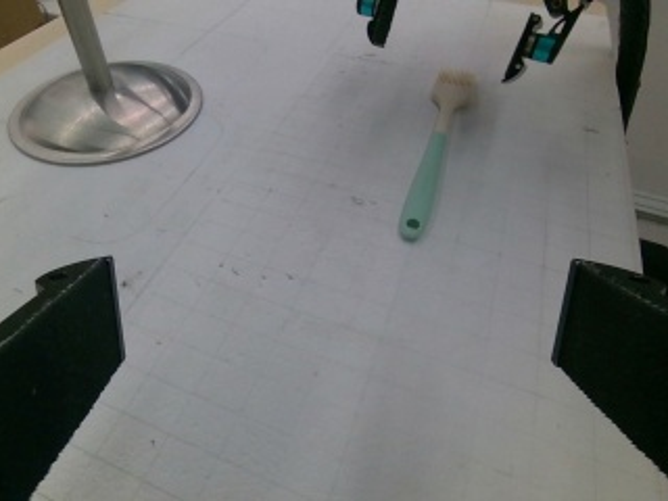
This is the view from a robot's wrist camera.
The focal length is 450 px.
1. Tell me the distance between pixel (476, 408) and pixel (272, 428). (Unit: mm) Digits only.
90
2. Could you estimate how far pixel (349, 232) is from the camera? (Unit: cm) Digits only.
27.0
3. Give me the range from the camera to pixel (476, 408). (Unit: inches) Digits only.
8.0
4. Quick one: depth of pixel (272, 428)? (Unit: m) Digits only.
0.190
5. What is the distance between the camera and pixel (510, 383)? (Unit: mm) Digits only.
214
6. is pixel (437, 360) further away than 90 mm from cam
Yes.
